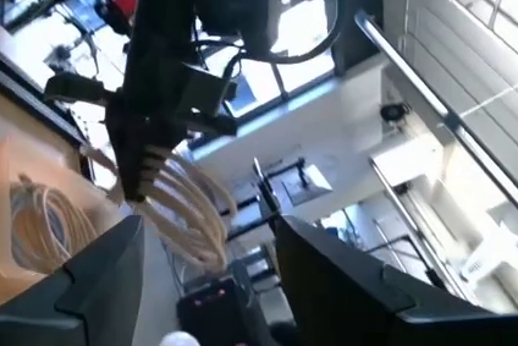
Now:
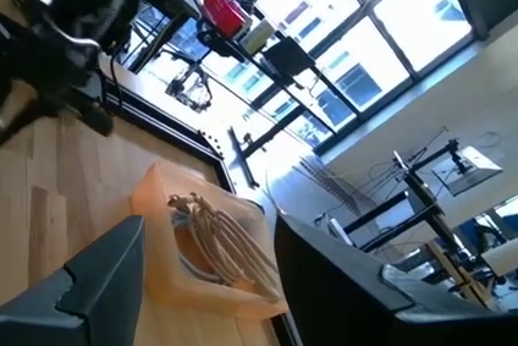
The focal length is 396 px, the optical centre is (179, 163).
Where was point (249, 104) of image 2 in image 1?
hidden
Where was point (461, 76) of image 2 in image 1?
[319, 104]
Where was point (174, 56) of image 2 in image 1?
[66, 20]
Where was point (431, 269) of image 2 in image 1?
[266, 266]
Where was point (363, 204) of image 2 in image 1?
[221, 203]
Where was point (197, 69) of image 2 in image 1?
[88, 39]
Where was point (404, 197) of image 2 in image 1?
[256, 201]
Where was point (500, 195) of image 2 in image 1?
[327, 209]
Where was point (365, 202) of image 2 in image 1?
[223, 201]
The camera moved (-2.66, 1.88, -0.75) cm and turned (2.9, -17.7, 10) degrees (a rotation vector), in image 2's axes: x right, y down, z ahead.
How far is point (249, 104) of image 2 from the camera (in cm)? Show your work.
Match in image 1: hidden, so can't triangulate
Depth ≈ 445.6 cm
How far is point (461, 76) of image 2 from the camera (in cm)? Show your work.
Match in image 1: (319, 104)
Lens distortion: small
With the camera's turn undone = (319, 104) rotated by (-2.9, 17.7, -10) degrees = (463, 77)
Disparity in x = 463 - 461 = 2 px, too small to triangulate
Depth ≈ 414.6 cm
